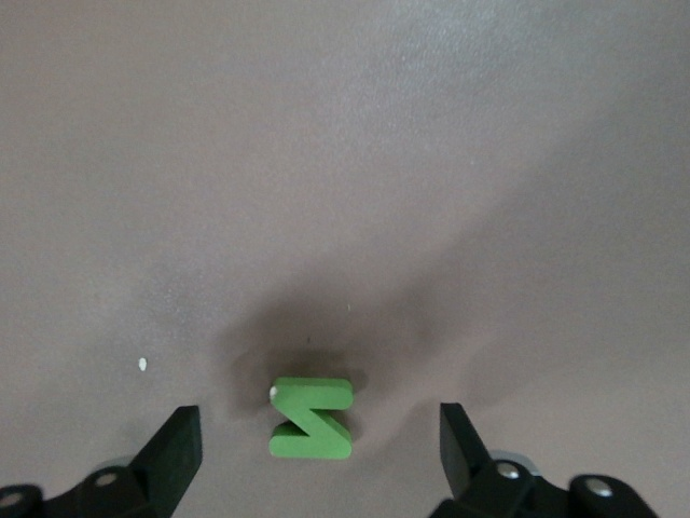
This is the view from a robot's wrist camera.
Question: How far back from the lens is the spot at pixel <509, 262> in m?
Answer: Approx. 0.16 meters.

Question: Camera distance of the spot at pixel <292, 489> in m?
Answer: Approx. 0.17 meters.

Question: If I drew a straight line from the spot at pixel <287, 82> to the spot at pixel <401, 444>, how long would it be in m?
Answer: Approx. 0.15 meters.

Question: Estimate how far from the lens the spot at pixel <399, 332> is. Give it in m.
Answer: Approx. 0.16 meters.

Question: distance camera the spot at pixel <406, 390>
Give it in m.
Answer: Approx. 0.16 meters.

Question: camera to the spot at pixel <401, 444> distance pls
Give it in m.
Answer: Approx. 0.17 meters.

